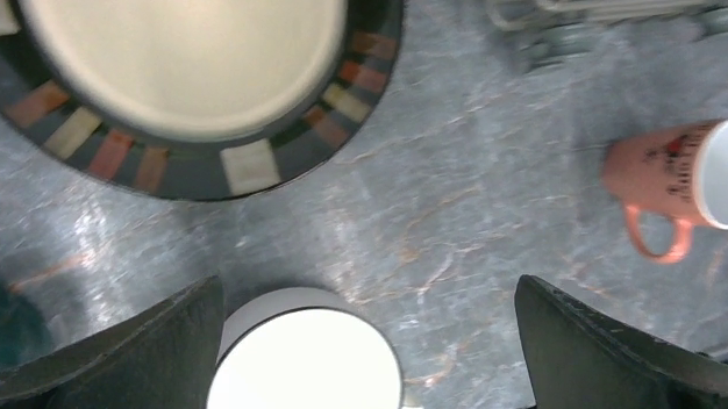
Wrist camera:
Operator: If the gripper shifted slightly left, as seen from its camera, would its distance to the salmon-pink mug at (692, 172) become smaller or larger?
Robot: larger
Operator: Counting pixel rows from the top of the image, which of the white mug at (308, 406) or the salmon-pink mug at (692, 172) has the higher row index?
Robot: the white mug
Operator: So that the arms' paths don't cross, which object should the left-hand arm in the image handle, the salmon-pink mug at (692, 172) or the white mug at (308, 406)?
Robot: the white mug
